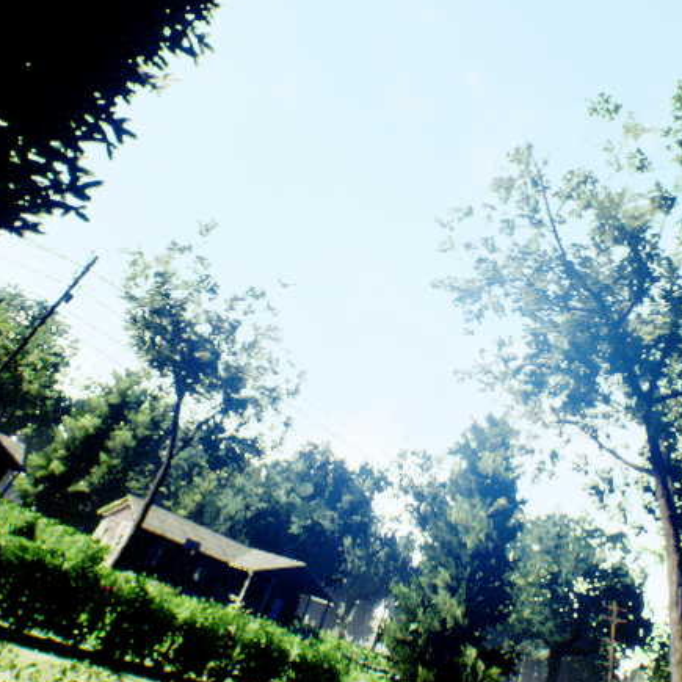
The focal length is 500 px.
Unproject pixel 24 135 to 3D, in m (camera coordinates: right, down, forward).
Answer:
(-5.48, -3.66, 9.22)

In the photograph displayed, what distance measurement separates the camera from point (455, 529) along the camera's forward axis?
1106 inches

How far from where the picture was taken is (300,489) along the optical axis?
75498mm

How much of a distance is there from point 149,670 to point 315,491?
6303 centimetres

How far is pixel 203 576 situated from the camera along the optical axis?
174ft

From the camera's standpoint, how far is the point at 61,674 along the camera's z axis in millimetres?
13559

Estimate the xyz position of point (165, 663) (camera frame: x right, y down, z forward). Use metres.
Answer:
(-5.56, 10.47, 18.29)

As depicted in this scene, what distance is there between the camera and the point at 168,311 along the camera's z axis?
128 ft

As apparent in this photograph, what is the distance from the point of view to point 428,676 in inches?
946

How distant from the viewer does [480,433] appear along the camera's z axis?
30.1 meters

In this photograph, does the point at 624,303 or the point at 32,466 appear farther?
the point at 32,466

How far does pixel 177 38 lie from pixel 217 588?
52.9 metres

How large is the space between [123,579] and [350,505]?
58697 millimetres

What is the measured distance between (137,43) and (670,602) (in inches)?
831

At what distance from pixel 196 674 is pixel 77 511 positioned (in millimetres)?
69379

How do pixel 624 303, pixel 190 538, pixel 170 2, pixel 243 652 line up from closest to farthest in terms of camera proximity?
pixel 170 2
pixel 624 303
pixel 243 652
pixel 190 538

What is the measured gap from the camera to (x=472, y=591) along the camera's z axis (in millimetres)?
27103

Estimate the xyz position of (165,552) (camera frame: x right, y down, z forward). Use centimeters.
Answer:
(-1592, 1946, 5119)

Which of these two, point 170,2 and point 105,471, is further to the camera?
point 105,471

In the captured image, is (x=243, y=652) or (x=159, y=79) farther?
(x=243, y=652)

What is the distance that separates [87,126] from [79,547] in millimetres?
29680

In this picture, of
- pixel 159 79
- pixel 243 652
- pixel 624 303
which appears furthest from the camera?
pixel 243 652

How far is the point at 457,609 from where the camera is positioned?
985 inches
